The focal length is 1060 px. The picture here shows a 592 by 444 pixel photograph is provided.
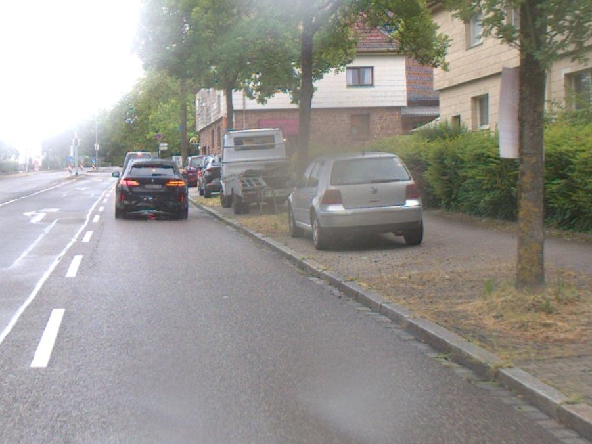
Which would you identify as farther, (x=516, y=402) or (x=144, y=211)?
(x=144, y=211)

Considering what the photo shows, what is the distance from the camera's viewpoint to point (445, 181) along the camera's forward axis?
23066mm

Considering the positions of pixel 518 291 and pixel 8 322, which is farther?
pixel 518 291

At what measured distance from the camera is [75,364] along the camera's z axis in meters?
7.81

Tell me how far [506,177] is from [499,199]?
78cm

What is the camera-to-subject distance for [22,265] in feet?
49.5

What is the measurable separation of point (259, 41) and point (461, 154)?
12.9 m

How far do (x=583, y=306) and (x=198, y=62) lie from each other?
23.9m

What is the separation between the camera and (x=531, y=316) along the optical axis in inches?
380

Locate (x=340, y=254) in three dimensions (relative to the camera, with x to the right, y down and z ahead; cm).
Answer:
(66, 46, 1601)

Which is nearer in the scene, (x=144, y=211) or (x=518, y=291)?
(x=518, y=291)

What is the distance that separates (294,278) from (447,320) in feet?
14.1

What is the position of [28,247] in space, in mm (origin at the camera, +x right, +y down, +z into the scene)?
(-4598, 437, 18007)

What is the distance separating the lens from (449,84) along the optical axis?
38.2 metres

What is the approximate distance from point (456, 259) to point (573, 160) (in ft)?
12.6

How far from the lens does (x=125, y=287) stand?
1243cm

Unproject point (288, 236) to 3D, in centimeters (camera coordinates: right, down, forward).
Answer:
(-13, 24, 1942)

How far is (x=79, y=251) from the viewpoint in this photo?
17.6m

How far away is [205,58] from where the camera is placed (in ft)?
107

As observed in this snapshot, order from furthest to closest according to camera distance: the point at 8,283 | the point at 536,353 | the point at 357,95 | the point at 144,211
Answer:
the point at 357,95, the point at 144,211, the point at 8,283, the point at 536,353

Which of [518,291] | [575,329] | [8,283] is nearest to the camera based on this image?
[575,329]

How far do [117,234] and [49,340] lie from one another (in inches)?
512

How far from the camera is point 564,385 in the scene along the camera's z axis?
704 centimetres
